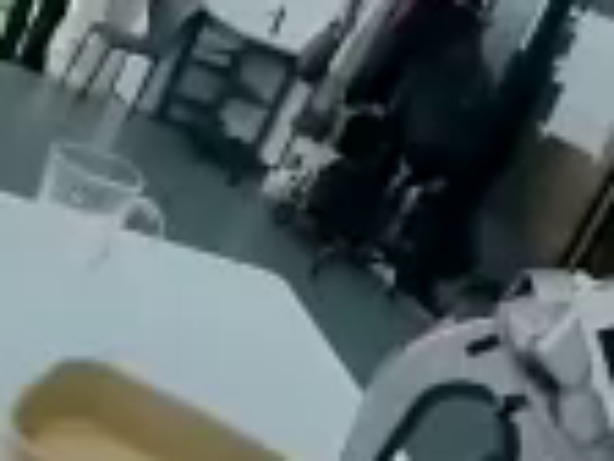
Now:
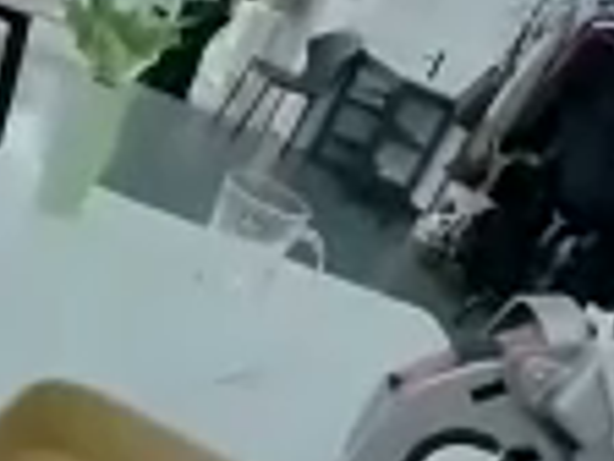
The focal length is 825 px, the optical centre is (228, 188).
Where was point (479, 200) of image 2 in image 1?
[326, 153]
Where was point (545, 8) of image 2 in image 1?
out of view
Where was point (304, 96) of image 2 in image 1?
[146, 57]
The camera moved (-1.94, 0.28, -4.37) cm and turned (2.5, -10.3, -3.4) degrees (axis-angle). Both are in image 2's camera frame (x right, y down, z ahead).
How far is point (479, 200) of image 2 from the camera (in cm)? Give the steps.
Same point in image 1: (326, 153)
Lens distortion: small
Corrected for the turn = (326, 153) rotated by (-2.5, 10.3, 3.4) degrees = (482, 199)
Shift in x = 482 − 479 = 3 px, too small to triangulate
Depth by eye ≈ 324.2 cm
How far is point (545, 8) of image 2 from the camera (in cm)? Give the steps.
Same point in image 1: out of view, so can't triangulate
Depth by eye ≈ 316.5 cm
